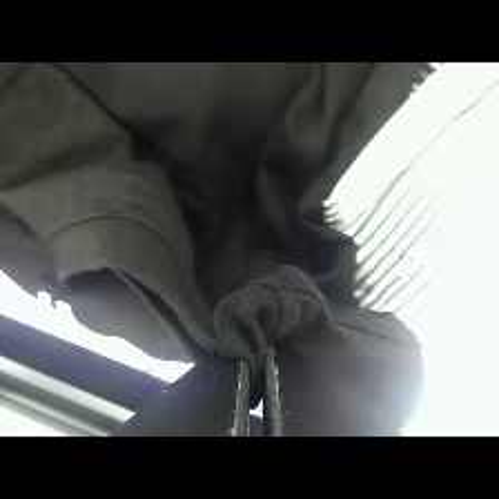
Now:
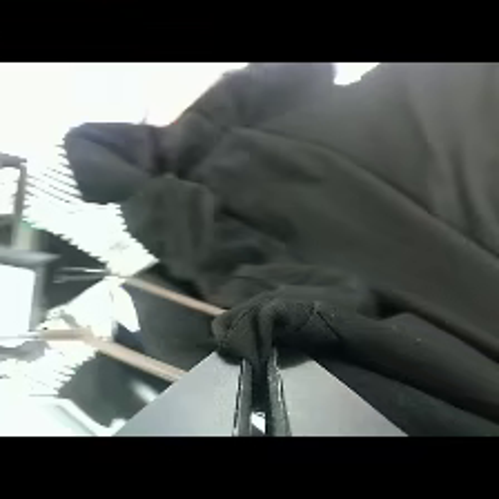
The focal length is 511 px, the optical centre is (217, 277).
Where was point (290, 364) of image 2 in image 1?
on the gripper
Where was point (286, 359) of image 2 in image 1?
on the gripper
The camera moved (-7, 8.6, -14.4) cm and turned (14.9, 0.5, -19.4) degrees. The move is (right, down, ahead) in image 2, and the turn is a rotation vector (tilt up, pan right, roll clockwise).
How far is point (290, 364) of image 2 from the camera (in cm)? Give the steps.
In image 1: it moves with the camera, so can't triangulate
Estimated depth ≈ 14.3 cm
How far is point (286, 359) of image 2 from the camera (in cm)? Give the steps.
In image 1: it moves with the camera, so can't triangulate
Estimated depth ≈ 14.6 cm
